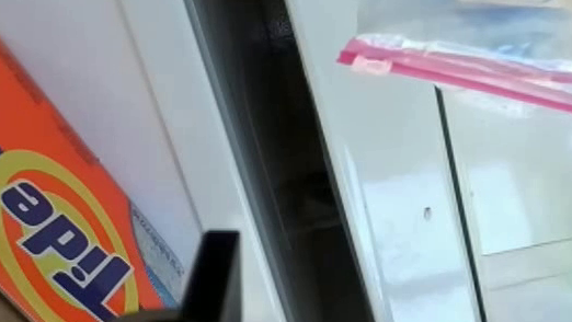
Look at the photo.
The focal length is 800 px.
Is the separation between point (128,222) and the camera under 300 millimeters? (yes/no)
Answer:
No
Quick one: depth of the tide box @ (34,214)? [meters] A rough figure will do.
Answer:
Approximately 0.45 meters
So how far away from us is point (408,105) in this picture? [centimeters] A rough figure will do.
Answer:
Approximately 55 centimeters
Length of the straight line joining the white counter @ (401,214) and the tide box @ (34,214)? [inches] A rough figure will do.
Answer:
Approximately 11 inches
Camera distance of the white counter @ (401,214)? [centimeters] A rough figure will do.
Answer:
Approximately 59 centimeters
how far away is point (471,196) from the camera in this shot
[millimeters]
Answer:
Approximately 589 millimeters
